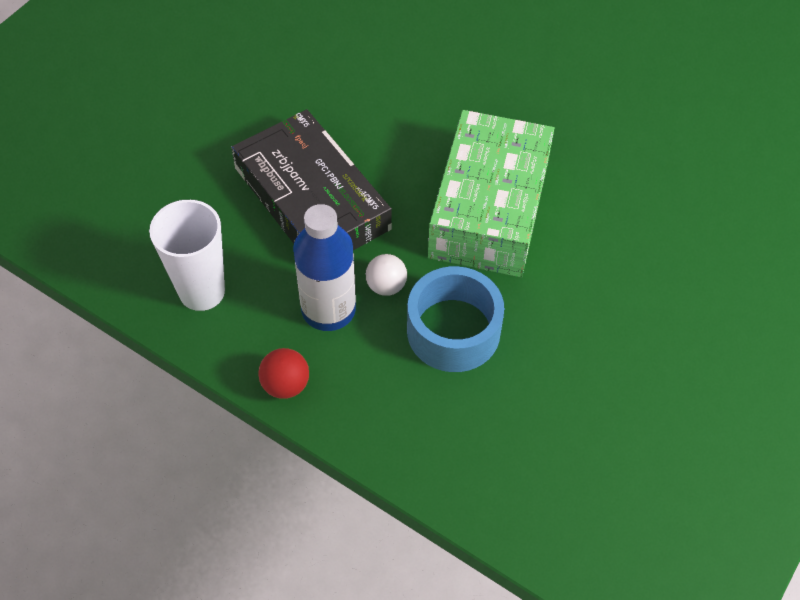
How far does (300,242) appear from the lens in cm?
103.6

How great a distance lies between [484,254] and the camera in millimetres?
1146

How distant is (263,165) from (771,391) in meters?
0.577

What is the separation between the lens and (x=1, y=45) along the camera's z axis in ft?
4.399

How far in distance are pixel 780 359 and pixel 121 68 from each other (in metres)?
0.821

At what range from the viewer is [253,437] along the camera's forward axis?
2.004 meters

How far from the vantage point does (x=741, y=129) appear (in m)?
1.278

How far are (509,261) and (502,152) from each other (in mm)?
121

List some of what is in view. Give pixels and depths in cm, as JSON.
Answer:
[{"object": "cup", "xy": [186, 237], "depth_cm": 111.3}, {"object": "ball", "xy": [386, 274], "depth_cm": 111.9}]

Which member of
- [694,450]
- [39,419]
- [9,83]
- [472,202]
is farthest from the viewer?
[39,419]

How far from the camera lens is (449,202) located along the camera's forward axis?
44.83 inches

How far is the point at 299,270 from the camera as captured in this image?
105.5 cm

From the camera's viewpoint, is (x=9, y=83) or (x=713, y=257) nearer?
(x=713, y=257)

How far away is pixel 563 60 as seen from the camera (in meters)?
1.335

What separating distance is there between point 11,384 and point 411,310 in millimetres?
1229

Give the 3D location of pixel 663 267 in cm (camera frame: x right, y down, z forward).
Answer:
(28.1, -3.5, 117.4)

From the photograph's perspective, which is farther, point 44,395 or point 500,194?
point 44,395

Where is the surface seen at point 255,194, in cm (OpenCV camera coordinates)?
(-16.0, -11.7, 122.2)
